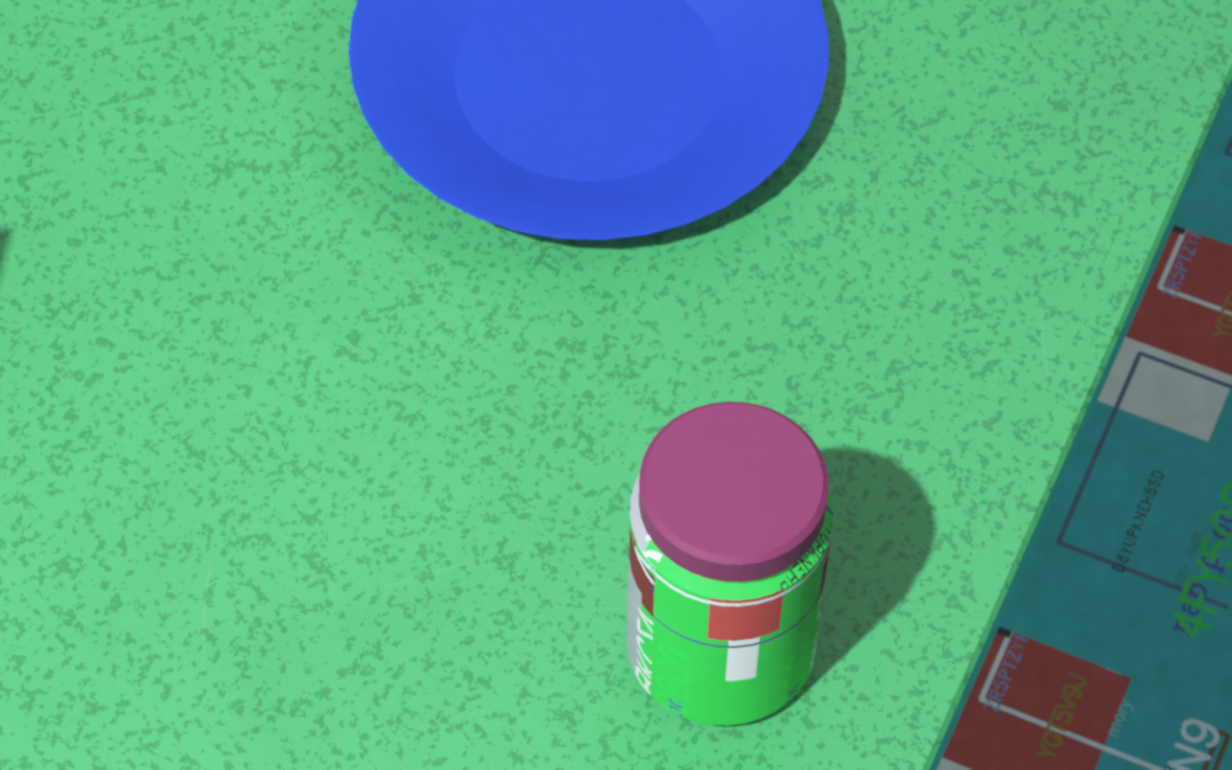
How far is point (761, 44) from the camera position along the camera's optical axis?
4.059ft

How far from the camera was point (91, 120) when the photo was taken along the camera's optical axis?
122.8cm

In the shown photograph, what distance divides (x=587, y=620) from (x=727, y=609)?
10.7cm

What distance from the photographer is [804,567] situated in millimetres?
1019

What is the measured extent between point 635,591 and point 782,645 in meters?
0.051

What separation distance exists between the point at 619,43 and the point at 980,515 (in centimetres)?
24.3

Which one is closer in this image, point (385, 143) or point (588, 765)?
point (588, 765)

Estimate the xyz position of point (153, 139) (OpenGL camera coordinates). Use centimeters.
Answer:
(-17.5, 9.3, -122.4)

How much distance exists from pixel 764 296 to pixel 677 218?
4.4cm

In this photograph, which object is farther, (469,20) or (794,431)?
(469,20)

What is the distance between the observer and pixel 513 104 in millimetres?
1229

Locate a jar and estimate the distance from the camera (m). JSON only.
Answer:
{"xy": [728, 562], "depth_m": 1.000}

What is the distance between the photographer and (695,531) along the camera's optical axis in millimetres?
1004

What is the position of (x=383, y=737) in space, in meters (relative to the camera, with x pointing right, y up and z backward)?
(-0.078, -0.119, -1.091)

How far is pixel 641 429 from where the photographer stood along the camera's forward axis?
115.7cm

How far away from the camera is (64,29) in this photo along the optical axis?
125.2 cm

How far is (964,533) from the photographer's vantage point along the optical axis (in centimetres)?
113.5

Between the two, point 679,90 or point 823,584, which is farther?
point 679,90
